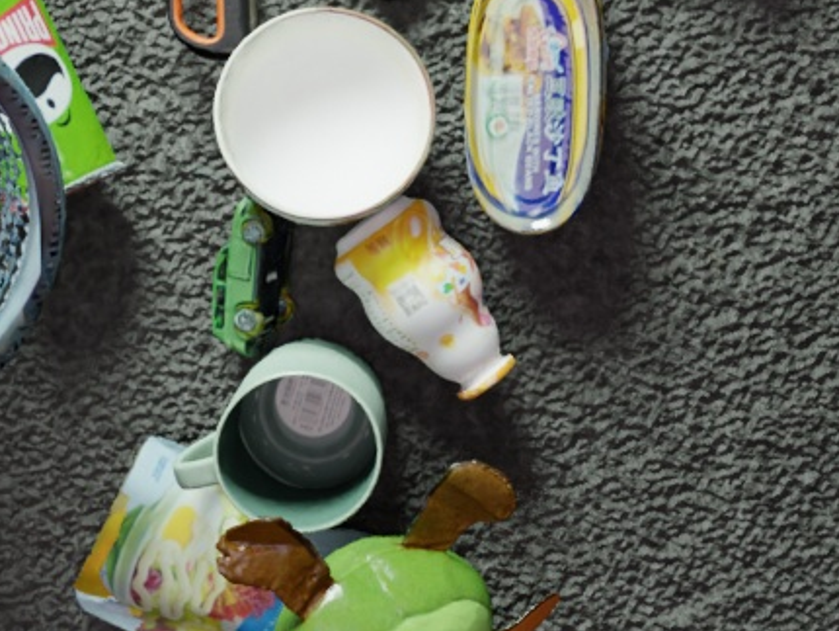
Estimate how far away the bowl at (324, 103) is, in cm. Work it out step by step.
Edge pixels: (212, 116), (436, 116)
Actual size ≈ 11.7 cm
Apparent size = 436 − 212 = 224 px
Focal length ≈ 1790 px
Depth = focal length × actual size / apparent size = 1790 × 11.7 / 224 = 93.5 cm
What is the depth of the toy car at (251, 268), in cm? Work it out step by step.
Edge pixels: (252, 200), (250, 358)
Actual size ≈ 8.5 cm
Apparent size = √((252 − 250)² + (358 − 200)²) = 158 px
Depth = focal length × actual size / apparent size = 1790 × 8.5 / 158 = 96.3 cm
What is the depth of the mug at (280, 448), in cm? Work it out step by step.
Edge pixels: (365, 363), (241, 516)
Actual size ≈ 10.2 cm
Apparent size = √((365 − 241)² + (516 − 363)²) = 197 px
Depth = focal length × actual size / apparent size = 1790 × 10.2 / 197 = 92.7 cm
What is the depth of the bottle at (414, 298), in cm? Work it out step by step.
Edge pixels: (369, 216), (494, 386)
Actual size ≈ 11.1 cm
Apparent size = √((494 − 369)² + (386 − 216)²) = 211 px
Depth = focal length × actual size / apparent size = 1790 × 11.1 / 211 = 94.2 cm
